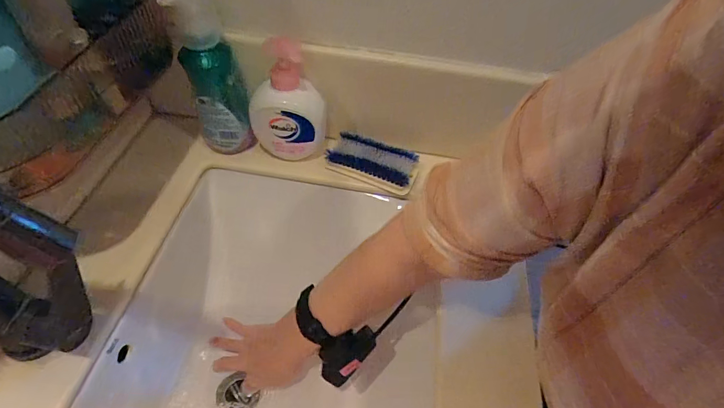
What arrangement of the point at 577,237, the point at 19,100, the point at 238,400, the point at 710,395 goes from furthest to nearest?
the point at 238,400, the point at 19,100, the point at 577,237, the point at 710,395

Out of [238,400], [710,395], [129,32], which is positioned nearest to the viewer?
[710,395]

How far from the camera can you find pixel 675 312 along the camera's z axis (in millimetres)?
202

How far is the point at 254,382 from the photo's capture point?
1.644 ft

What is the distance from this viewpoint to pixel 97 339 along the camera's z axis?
0.407 m

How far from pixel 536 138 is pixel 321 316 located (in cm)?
28.1

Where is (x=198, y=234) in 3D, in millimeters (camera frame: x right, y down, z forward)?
(-266, 50, 611)

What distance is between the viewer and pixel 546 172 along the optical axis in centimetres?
23.6

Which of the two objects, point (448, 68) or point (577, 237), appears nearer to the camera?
point (577, 237)

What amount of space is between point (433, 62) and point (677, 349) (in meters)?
0.391

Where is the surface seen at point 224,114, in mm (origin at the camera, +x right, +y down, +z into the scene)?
(-191, -125, 522)

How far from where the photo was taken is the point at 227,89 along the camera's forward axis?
497mm

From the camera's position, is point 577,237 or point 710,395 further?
point 577,237

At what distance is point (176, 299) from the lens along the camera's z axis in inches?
23.47

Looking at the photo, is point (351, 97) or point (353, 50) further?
point (351, 97)

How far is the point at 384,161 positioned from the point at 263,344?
29.9cm

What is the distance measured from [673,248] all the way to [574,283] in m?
0.061

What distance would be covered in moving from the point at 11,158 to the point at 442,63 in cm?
45.1

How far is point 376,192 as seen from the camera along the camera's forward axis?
0.567 metres

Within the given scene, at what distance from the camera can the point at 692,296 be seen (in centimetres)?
19.7

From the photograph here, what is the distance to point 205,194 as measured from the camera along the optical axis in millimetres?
597

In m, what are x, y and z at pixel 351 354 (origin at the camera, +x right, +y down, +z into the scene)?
(-0.012, 0.171, 0.425)

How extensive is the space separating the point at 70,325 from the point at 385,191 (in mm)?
395
